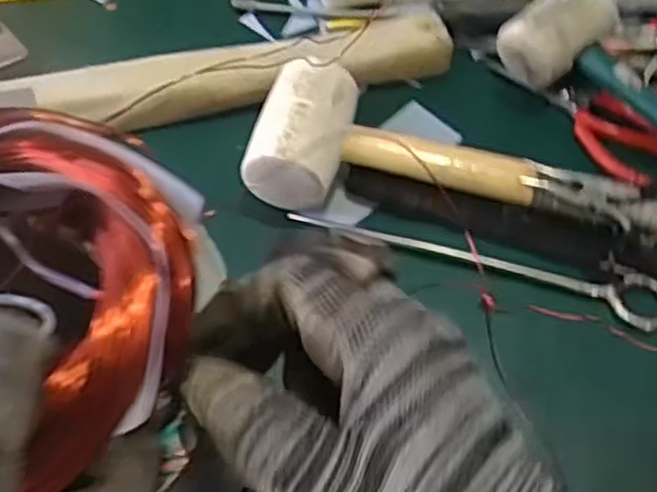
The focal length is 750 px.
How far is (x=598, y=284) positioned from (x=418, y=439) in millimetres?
264

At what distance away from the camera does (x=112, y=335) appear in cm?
19.9

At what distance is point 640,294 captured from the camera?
0.418 meters

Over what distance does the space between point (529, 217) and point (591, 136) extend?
0.264 ft

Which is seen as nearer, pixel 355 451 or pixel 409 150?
pixel 355 451

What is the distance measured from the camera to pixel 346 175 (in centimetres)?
46.5

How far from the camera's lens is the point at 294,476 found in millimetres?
191

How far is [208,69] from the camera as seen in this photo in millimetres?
487

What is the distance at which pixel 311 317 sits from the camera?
0.210 m

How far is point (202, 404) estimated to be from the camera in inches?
8.07

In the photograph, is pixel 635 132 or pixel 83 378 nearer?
pixel 83 378

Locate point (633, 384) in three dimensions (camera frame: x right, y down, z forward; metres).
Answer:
(0.162, 0.074, 0.399)

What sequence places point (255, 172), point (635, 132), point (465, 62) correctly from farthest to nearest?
1. point (465, 62)
2. point (635, 132)
3. point (255, 172)

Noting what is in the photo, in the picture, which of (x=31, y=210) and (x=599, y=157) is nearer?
(x=31, y=210)

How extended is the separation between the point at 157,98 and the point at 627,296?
0.310 meters

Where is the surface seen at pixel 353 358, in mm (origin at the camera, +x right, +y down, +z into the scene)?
(7, 30, 202)

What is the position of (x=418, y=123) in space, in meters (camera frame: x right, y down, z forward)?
(0.060, -0.082, 0.499)

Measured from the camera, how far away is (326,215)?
0.464 m

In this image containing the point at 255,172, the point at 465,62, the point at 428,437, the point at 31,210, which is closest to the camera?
the point at 428,437

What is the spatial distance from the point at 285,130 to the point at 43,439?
0.873 ft

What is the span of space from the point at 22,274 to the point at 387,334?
139 mm

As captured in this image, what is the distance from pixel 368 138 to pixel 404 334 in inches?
10.69

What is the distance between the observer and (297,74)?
456mm
